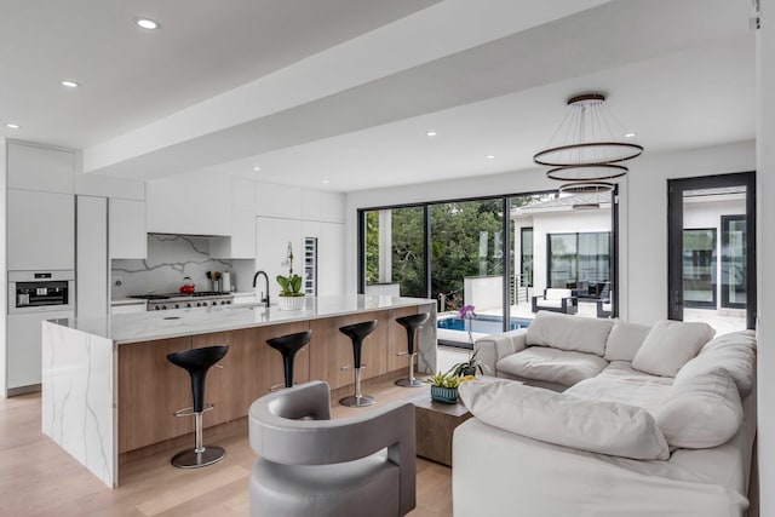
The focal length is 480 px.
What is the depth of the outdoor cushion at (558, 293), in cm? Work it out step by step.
Endpoints: (544, 294), (571, 294)
Physical span ~ 37.8 cm
Apparent span = 571 - 544 = 27 px
Distance from the camera = focal length * physical span / apparent span = 480 * 37.8 / 27 = 672.0 cm
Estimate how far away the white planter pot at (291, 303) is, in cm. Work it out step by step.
Endpoints: (277, 303), (305, 303)
Physical span ~ 25.4 cm
Apparent span = 305 - 277 = 28 px
Distance from the camera = focal length * physical span / apparent span = 480 * 25.4 / 28 = 435.4 cm
